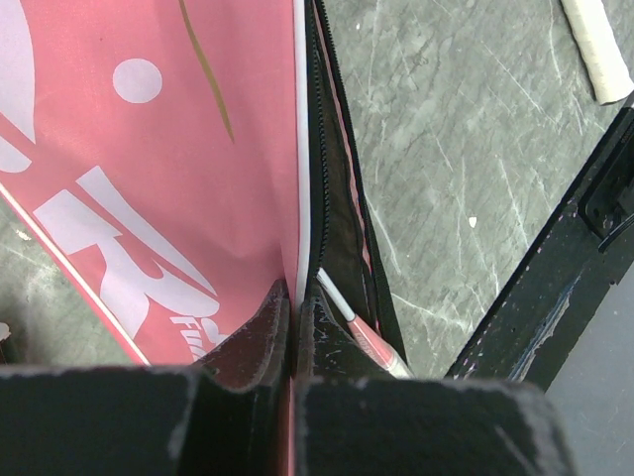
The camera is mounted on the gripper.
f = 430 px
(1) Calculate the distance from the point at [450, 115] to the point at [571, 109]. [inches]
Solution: 5.4 inches
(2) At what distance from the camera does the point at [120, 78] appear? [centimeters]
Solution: 20.2 centimeters
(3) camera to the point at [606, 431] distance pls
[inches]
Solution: 19.2 inches
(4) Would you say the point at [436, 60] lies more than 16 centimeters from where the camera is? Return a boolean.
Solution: True
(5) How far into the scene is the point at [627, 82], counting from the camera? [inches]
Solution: 14.7 inches
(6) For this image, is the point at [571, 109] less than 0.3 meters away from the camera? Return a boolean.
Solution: False
